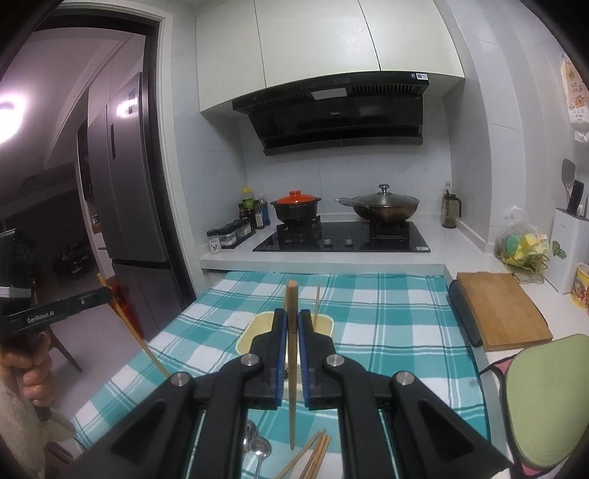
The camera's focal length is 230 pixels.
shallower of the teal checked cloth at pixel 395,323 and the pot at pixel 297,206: the teal checked cloth
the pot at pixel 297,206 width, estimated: 20 centimetres
